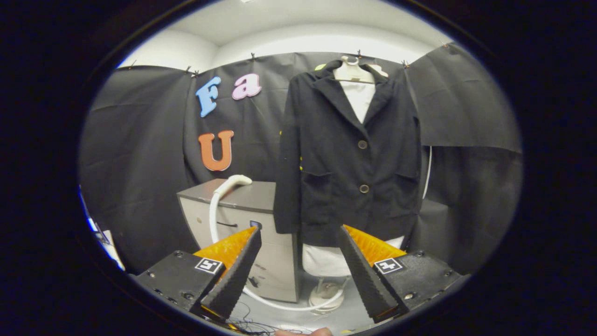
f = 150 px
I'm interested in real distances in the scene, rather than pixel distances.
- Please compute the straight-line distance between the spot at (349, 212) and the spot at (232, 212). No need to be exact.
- 351 mm
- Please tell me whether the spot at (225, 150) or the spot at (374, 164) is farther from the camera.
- the spot at (225, 150)
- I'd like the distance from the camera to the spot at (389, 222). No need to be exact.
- 353 mm
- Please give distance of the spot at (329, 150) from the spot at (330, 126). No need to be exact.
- 71 mm
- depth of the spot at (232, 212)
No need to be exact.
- 423 mm
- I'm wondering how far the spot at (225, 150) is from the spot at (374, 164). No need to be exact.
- 844 mm
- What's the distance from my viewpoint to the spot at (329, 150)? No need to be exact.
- 373 mm
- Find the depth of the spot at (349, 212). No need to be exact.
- 366 mm
